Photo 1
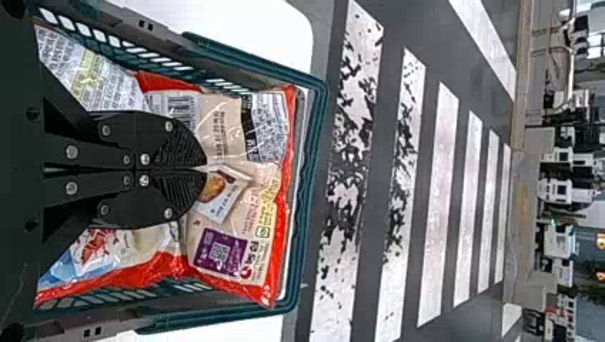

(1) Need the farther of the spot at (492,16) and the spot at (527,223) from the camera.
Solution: the spot at (527,223)
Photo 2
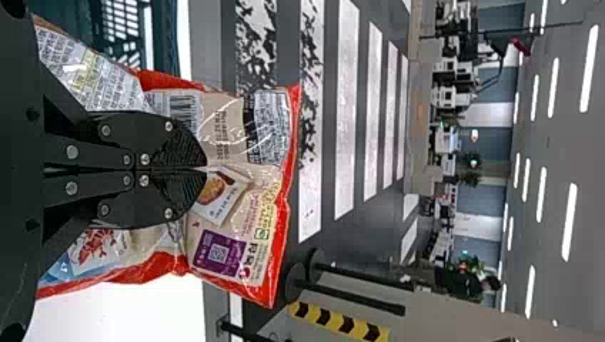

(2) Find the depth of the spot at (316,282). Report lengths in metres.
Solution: 2.87 meters
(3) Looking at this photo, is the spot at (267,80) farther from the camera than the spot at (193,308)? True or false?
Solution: true
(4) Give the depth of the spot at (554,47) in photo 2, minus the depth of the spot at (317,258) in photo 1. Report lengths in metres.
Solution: 5.19 meters
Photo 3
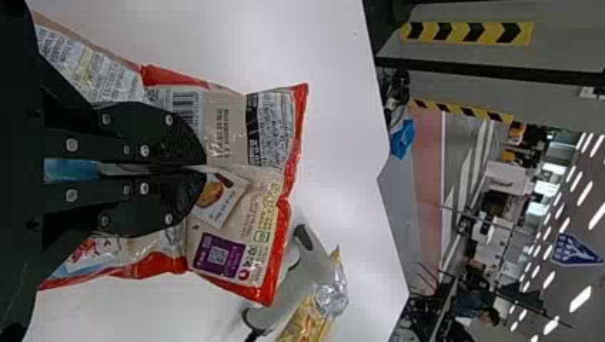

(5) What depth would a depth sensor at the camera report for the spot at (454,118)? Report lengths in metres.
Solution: 4.23 meters
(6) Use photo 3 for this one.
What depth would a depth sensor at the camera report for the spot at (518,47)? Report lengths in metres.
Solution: 1.82 meters
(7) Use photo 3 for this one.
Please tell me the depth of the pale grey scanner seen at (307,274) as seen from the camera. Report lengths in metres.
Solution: 0.45 meters
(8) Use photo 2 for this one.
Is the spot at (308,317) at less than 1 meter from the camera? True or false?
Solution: false
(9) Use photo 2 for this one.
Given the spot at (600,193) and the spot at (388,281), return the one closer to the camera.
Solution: the spot at (388,281)
